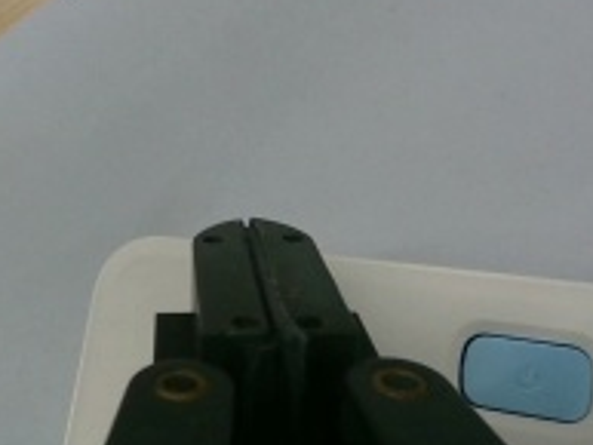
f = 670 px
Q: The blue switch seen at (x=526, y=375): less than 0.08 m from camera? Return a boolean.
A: False
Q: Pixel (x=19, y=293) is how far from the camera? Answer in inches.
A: 6.1
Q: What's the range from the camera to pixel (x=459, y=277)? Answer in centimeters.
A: 11.1
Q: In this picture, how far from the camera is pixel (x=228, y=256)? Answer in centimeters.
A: 9.6
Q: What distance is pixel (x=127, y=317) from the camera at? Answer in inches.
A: 4.7
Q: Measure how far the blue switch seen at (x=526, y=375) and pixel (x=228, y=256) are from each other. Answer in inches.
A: 1.9
